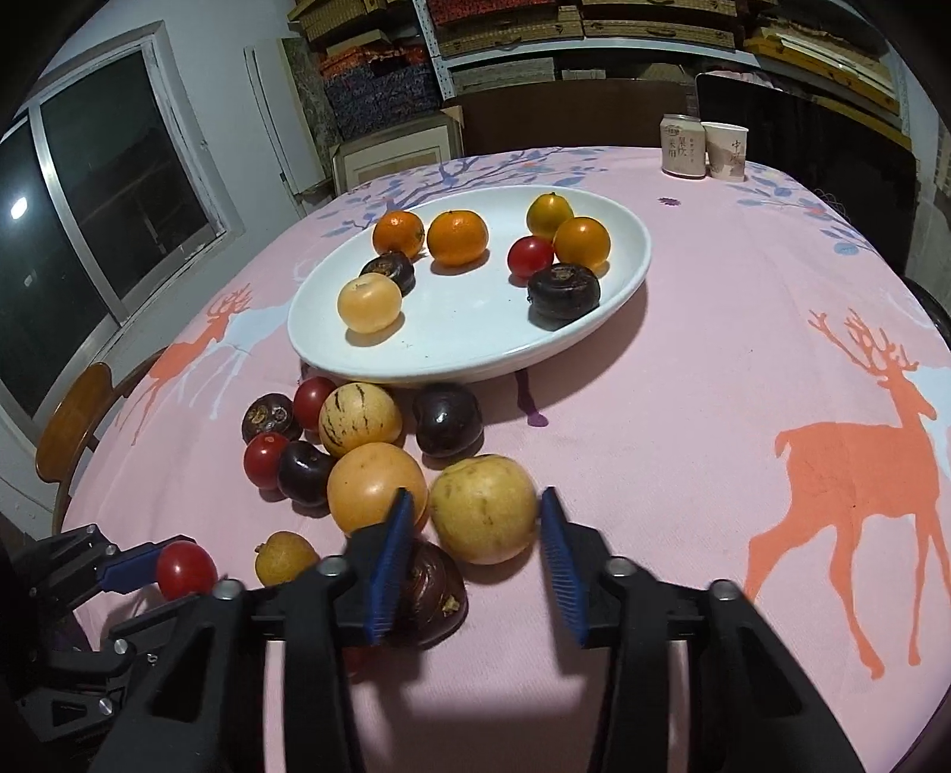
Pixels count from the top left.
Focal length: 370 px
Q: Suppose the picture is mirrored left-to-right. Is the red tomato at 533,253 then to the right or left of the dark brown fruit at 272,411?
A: left
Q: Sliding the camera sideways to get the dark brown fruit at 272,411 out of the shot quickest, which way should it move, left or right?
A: right
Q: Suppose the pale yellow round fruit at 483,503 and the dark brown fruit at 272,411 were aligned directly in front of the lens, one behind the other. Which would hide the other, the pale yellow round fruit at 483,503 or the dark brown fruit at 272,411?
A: the pale yellow round fruit
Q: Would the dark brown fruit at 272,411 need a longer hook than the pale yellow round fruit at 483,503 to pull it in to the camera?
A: yes
